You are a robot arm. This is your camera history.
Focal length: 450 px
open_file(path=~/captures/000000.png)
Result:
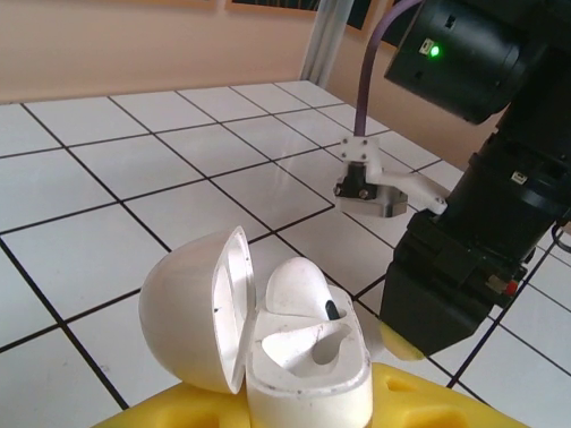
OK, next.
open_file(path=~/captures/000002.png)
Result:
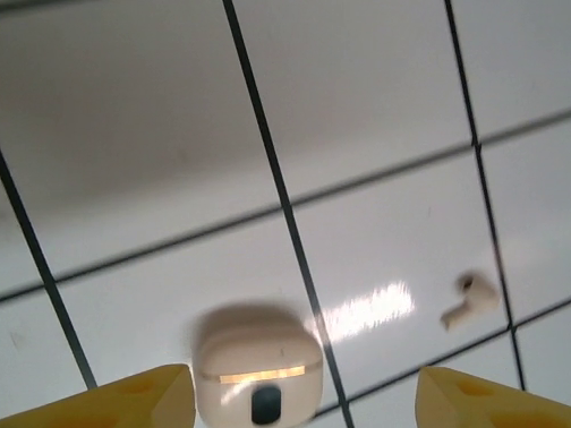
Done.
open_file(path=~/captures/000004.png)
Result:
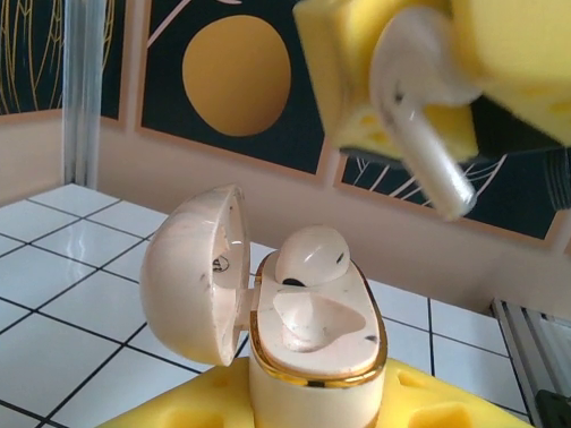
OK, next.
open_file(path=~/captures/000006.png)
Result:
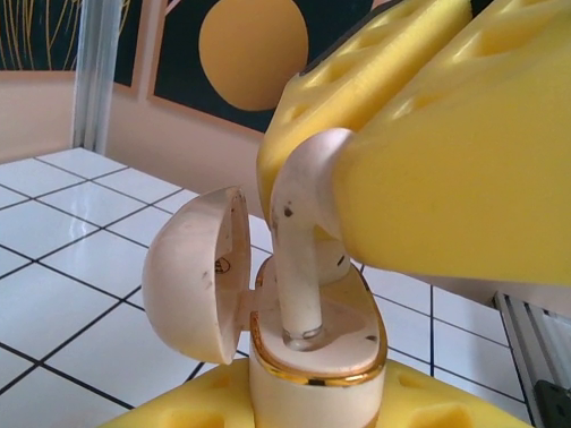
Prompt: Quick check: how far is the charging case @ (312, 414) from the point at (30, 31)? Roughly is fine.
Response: 0.73 m

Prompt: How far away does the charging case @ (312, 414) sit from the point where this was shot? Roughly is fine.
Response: 0.07 m

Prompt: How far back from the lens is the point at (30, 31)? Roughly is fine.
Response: 0.63 m

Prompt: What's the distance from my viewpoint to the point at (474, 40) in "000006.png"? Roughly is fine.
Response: 0.06 m

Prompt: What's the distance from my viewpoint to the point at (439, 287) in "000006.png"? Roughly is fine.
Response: 0.70 m

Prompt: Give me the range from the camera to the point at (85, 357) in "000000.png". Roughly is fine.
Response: 0.27 m

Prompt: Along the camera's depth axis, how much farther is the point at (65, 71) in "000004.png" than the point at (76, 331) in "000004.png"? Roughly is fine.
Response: 0.30 m

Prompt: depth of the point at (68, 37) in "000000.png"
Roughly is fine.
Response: 0.53 m

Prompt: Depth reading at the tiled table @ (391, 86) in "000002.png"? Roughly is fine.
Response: 0.20 m

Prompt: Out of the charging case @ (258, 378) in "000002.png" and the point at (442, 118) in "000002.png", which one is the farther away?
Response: the point at (442, 118) in "000002.png"

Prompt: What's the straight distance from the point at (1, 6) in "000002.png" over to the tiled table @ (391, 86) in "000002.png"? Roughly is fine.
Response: 0.15 m

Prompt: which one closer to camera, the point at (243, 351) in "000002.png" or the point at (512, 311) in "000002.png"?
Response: the point at (243, 351) in "000002.png"

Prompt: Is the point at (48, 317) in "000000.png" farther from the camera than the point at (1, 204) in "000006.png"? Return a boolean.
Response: false

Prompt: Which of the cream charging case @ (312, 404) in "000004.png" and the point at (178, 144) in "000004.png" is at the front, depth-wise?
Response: the cream charging case @ (312, 404) in "000004.png"

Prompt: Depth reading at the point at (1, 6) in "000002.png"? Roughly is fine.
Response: 0.16 m

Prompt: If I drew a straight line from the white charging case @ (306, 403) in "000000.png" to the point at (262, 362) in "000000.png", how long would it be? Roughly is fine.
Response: 0.01 m

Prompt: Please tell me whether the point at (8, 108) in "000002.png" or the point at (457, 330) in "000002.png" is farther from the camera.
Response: the point at (457, 330) in "000002.png"

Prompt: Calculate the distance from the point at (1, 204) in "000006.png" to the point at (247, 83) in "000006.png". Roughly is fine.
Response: 0.38 m

